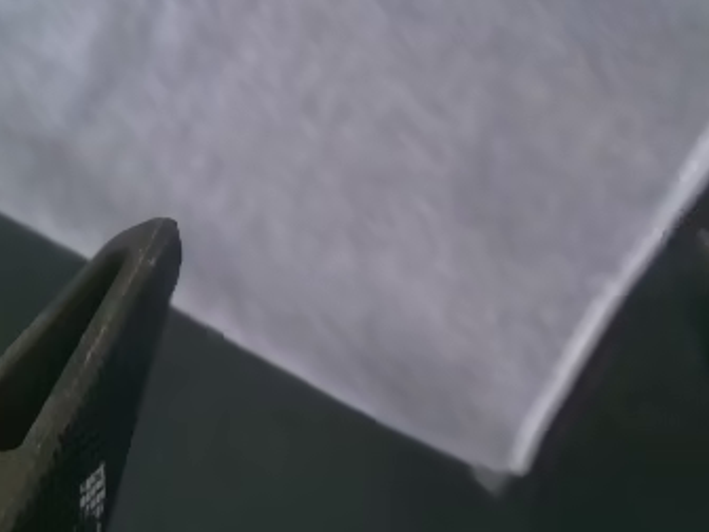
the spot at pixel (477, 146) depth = 239 millimetres.
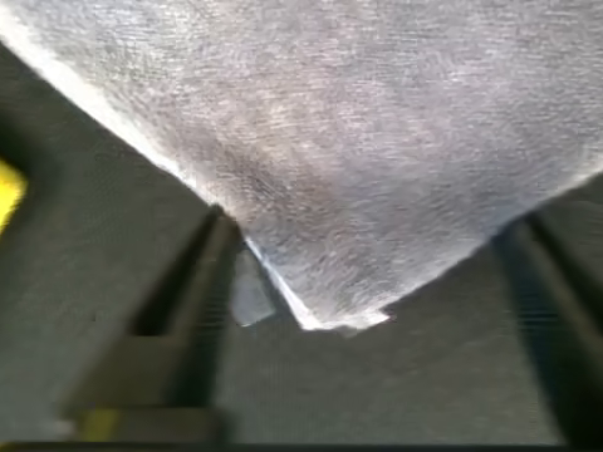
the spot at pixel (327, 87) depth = 96 millimetres.
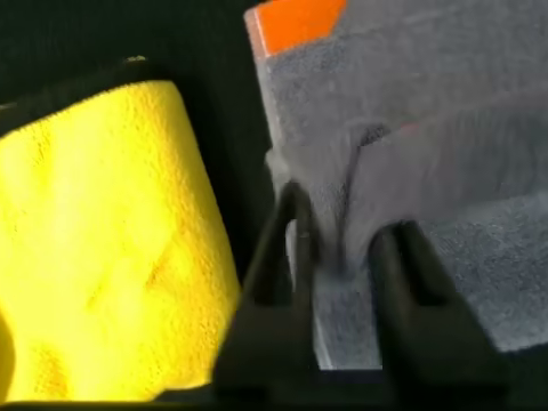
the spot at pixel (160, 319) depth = 152 millimetres.
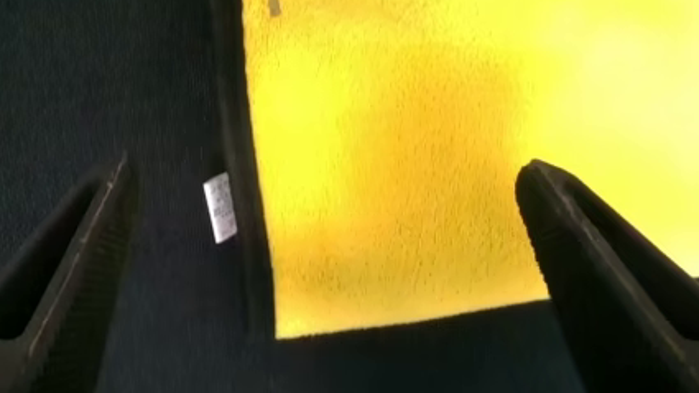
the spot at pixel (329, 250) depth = 186 millimetres.
